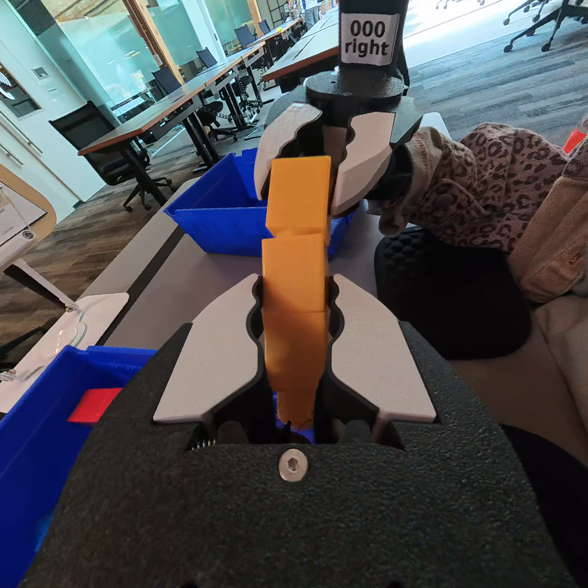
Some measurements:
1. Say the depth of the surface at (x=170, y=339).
9 centimetres
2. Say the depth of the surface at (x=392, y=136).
15 centimetres
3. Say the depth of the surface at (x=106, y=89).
415 centimetres
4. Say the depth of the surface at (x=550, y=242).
22 centimetres
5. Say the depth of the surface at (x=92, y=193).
430 centimetres
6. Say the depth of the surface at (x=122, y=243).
254 centimetres
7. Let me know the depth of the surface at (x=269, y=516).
4 centimetres
